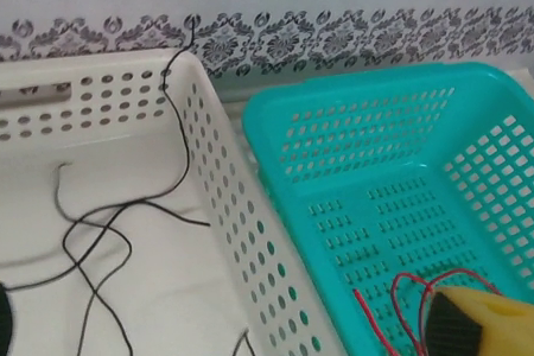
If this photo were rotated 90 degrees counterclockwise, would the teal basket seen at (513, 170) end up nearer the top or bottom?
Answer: top
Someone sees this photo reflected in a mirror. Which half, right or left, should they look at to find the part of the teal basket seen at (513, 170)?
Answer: left
